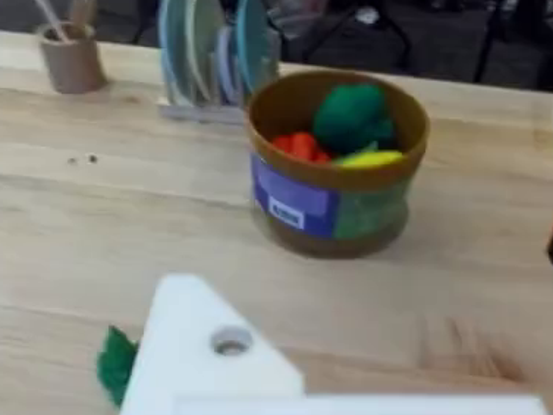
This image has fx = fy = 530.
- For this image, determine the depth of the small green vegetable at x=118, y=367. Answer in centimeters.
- I'd estimate 33.1 centimeters.
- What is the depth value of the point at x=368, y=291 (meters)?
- It's 0.407 meters away.
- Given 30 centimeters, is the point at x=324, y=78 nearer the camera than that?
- nope
